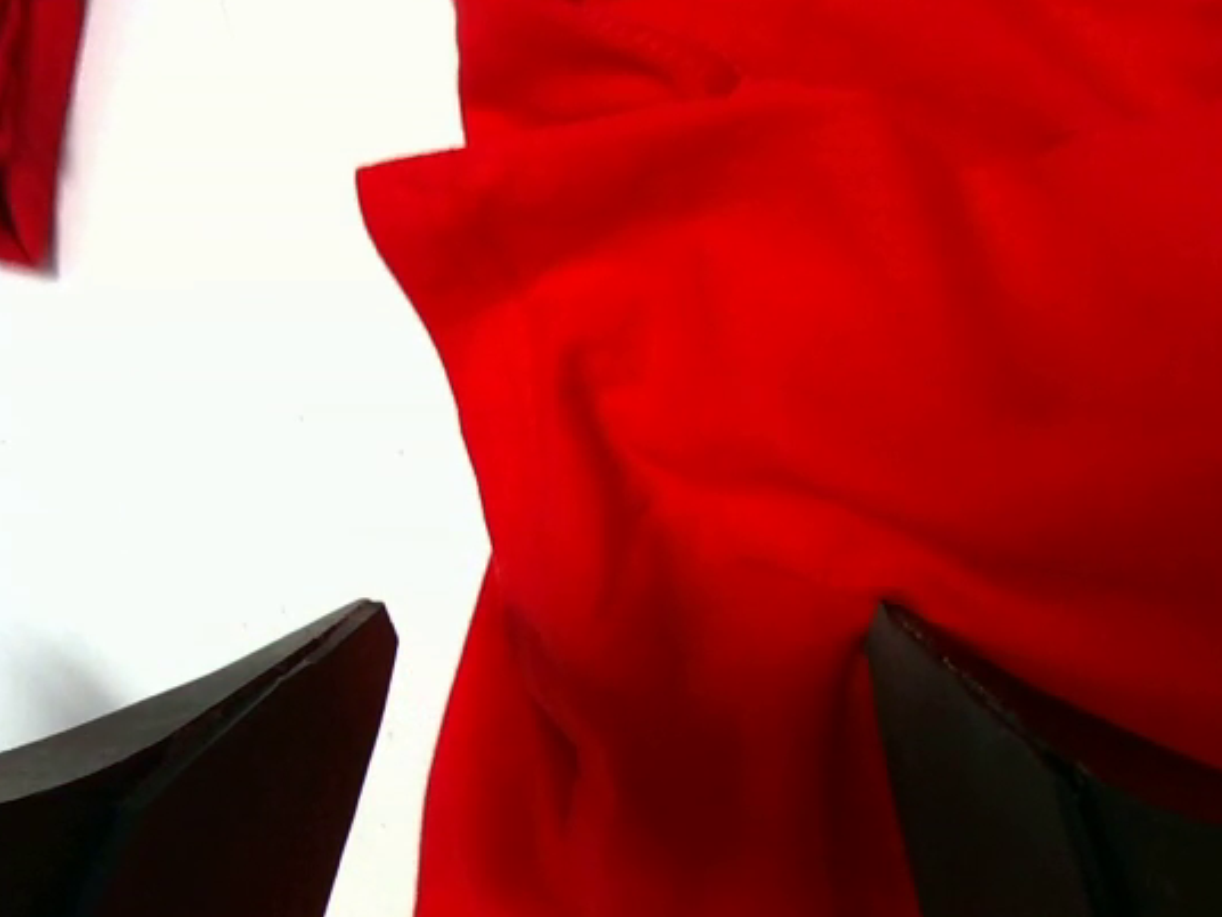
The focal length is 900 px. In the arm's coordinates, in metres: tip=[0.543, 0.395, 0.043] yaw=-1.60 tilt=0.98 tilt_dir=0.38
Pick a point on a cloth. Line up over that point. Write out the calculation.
Cloth: pixel (958, 295)
Spot straight below the gripper: (676, 617)
Gap right in the image ≈ 0.047 m
Gap up in the image ≈ 0.054 m
Image right, in the arm's axes = (cos(yaw), sin(yaw)) = (cos(-1.60), sin(-1.60)) = (-0.029, -1.000)
Image up, in the arm's axes = (-sin(yaw), cos(yaw)) = (1.000, -0.029)
Move = gap right × image right + gap up × image up = 0.047 × (-0.029, -1.000) + 0.054 × (1.000, -0.029) = (0.053, -0.049) m
Target = tip + move = (0.543, 0.395) + (0.053, -0.049) = (0.596, 0.346) m
Length of the move = √(0.053² + (-0.049)²) = 0.072 m
Lined up before moving (within 0.02 m)? 0.072 ≥ 0.02, so no
